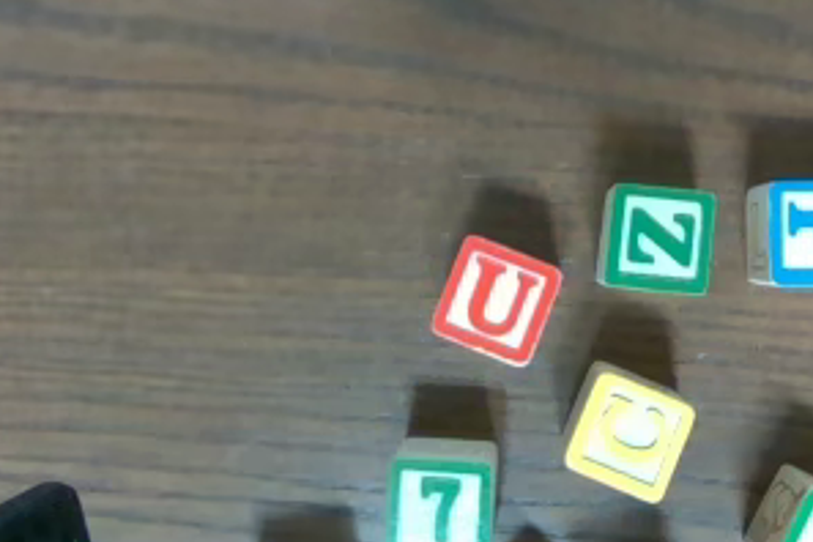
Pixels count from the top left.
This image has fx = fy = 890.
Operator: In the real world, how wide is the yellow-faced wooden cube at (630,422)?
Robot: around 1.3 in
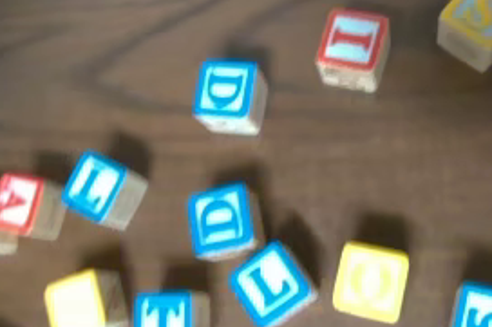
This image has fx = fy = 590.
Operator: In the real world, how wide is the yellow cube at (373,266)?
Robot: around 1.2 in
